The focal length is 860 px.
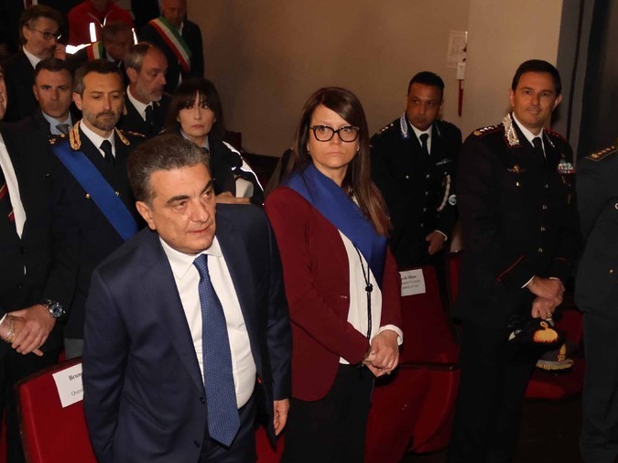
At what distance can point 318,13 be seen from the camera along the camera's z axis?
789 cm

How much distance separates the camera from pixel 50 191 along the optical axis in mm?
2959

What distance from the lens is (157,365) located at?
2.13m

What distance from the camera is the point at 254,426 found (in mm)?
2368

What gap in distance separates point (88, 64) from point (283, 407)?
1636 millimetres

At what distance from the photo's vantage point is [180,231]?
2.07m

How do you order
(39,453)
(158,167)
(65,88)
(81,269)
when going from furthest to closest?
(65,88) → (81,269) → (39,453) → (158,167)

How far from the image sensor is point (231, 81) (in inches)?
348

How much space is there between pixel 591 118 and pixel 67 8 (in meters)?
4.53

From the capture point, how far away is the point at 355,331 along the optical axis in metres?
2.51

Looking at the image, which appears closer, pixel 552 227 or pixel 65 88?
pixel 552 227

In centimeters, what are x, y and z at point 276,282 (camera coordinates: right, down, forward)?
(-9, 14, 236)

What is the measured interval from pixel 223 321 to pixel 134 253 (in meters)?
0.28

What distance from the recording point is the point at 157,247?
214cm

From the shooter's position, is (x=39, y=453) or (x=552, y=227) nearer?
(x=39, y=453)

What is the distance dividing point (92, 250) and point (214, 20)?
6.17 meters

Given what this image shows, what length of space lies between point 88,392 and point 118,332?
200mm

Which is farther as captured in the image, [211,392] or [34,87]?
[34,87]

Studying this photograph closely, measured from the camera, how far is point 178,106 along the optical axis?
3.53 m

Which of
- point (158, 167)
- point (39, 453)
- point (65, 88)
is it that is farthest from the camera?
point (65, 88)

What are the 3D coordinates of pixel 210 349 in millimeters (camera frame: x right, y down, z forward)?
(-250, 297, 2149)

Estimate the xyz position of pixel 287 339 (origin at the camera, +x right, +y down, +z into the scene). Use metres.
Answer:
(-0.06, 0.30, 2.40)

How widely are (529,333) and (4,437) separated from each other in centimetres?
201
